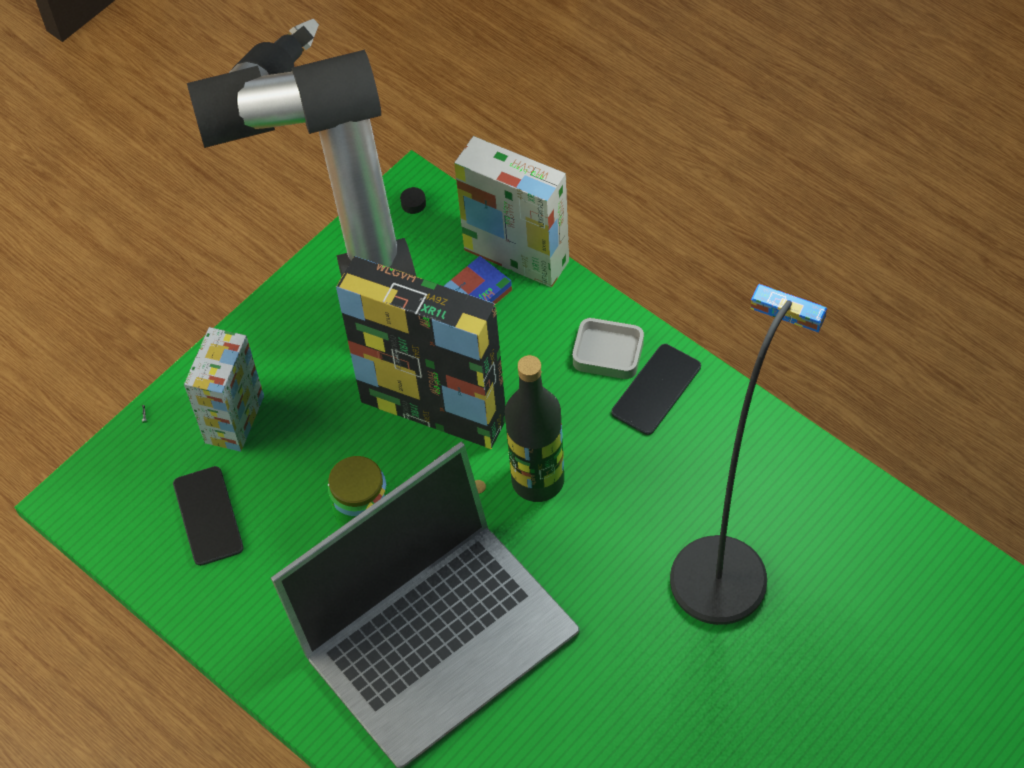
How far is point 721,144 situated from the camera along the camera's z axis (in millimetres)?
4189

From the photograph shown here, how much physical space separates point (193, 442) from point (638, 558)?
67.2 cm

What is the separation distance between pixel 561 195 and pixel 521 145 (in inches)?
53.43

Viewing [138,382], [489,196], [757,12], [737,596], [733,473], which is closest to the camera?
[733,473]

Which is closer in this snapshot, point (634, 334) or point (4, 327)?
point (634, 334)

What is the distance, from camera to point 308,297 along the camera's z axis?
3.025m

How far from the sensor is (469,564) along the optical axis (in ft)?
9.048

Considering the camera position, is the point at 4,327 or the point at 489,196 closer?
the point at 489,196

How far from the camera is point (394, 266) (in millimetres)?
2852

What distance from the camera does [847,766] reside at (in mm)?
2590

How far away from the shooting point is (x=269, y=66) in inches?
110.57

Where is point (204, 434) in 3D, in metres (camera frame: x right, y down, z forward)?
(-0.443, 0.073, 2.873)

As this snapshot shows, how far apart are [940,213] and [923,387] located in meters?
0.423

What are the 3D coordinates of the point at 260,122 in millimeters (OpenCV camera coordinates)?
(-344, -358, 2728)

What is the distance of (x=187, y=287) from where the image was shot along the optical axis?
13.323ft

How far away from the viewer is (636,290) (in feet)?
13.134

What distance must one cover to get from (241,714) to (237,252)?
3.349 ft

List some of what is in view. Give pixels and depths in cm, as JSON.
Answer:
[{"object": "bottle", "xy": [534, 436], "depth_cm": 266.4}]
